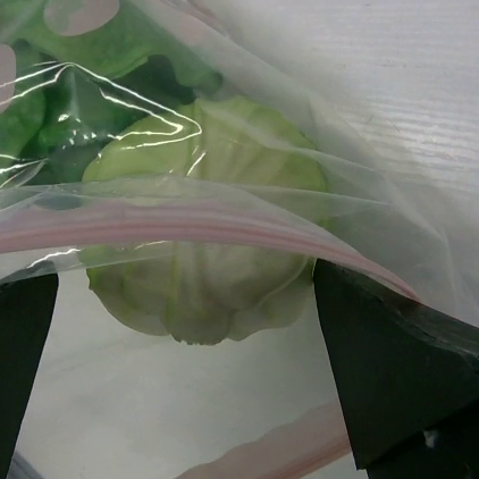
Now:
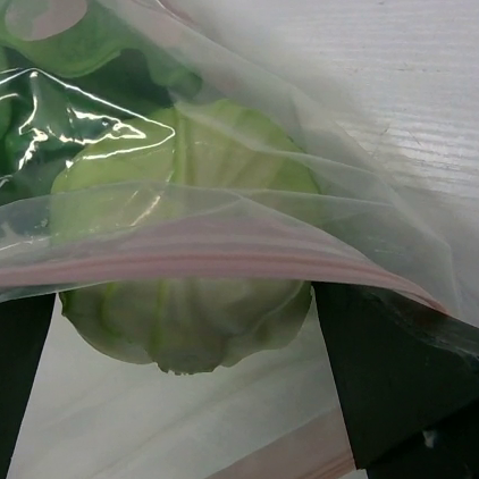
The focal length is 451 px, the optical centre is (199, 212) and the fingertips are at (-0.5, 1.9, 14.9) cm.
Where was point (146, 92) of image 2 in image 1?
[171, 89]
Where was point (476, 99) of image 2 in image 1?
[448, 92]
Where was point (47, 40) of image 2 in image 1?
[81, 37]
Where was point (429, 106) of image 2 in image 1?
[408, 98]
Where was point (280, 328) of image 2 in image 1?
[283, 307]
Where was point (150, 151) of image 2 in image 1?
[172, 144]
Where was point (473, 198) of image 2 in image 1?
[445, 180]
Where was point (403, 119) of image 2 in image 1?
[385, 110]
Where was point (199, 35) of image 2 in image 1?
[219, 35]
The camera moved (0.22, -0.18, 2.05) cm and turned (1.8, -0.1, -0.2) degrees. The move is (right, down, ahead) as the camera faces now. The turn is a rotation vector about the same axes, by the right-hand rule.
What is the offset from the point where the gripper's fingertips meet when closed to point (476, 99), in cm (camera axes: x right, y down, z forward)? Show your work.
In image 1: (448, 92)
Lens distortion: small
Corrected for the turn = (448, 92) rotated by (-1.8, 0.1, 0.2) degrees = (447, 108)
Shift in x = 447 − 476 = -29 px
Pixels from centre = 447 − 199 = 248 px
Depth = (focal length × move right − pixels from centre × move ahead) / shift = (451 × 0.22 − 248 × 2.05) / (-29) = (99.22 − 508.4) / (-29) = -409.18 / (-29) = 14.1 cm
Right of the camera ≈ 8.8 cm
Down from the camera ≈ -3.6 cm
From the fingertips = (right, down, depth) − fingertips = (8.8, -3.6, 14.1) − (-0.5, 1.9, 14.9) = (9.3, -5.5, -0.8) cm
If I closed now, would that point be between the fingertips? no
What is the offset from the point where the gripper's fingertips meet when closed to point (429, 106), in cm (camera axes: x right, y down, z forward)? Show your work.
In image 1: (408, 98)
Lens distortion: small
Corrected for the turn = (408, 98) rotated by (-1.8, 0.1, 0.2) degrees = (408, 114)
Shift in x = 408 − 429 = -21 px
Pixels from centre = 408 − 199 = 209 px
Depth = (focal length × move right − pixels from centre × move ahead) / shift = (451 × 0.22 − 209 × 2.05) / (-21) = (99.22 − 428.45) / (-21) = -329.23 / (-21) = 15.7 cm
Right of the camera = (x − centre x) × depth / focal length = (429 − 199) × 15.7 / 451 = 8.0 cm
Down from the camera = (y − centre y) × depth / focal length = (106 − 212) × 15.7 / 451 = -3.7 cm
From the fingertips = (right, down, depth) − fingertips = (8.0, -3.7, 15.7) − (-0.5, 1.9, 14.9) = (8.5, -5.6, 0.8) cm
If I closed now, would that point be between the fingertips? no
